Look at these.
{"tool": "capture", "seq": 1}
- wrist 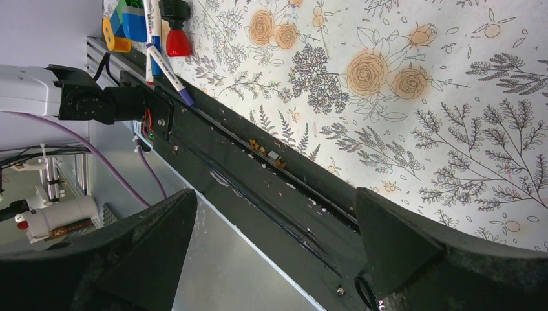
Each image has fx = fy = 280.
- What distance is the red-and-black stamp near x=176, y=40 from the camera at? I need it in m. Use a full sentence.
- The camera's distance to the red-and-black stamp near x=176, y=40 comes out to 0.407 metres.
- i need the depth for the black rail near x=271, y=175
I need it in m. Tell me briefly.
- The black rail near x=271, y=175 sits 0.366 metres from the camera.
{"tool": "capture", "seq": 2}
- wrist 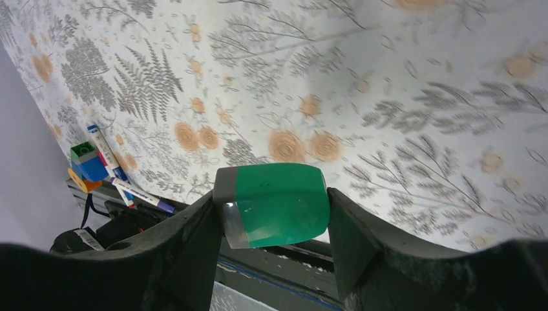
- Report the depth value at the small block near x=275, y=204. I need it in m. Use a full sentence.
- Relative to the camera, the small block near x=275, y=204 sits at a depth of 0.127 metres.
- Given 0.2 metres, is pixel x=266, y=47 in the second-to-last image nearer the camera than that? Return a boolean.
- false
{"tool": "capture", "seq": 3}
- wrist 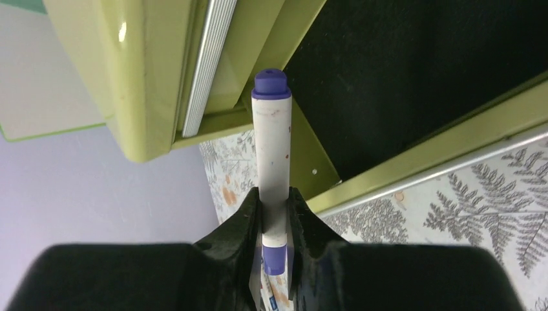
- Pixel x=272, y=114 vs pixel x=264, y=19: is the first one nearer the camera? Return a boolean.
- true
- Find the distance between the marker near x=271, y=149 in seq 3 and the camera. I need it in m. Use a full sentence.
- From the look of it, the marker near x=271, y=149 in seq 3 is 0.106 metres from the camera.
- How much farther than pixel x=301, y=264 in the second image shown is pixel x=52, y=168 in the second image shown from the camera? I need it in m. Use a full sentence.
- Along the viewing axis, pixel x=52, y=168 in the second image shown lies beyond pixel x=301, y=264 in the second image shown by 0.353 metres.
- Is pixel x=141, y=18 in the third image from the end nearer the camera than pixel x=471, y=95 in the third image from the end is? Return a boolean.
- false
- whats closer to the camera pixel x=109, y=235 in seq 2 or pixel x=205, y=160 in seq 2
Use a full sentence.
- Weighing pixel x=109, y=235 in seq 2 against pixel x=205, y=160 in seq 2 for camera distance, the nearer is pixel x=205, y=160 in seq 2.
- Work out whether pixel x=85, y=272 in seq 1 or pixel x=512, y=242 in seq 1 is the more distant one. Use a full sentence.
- Of the pair pixel x=85, y=272 in seq 1 and pixel x=512, y=242 in seq 1, the one farther out is pixel x=512, y=242 in seq 1.
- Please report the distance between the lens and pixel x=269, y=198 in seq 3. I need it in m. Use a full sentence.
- From the lens, pixel x=269, y=198 in seq 3 is about 0.121 metres away.
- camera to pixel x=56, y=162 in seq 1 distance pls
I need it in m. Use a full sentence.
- The distance from the camera to pixel x=56, y=162 in seq 1 is 1.126 metres.
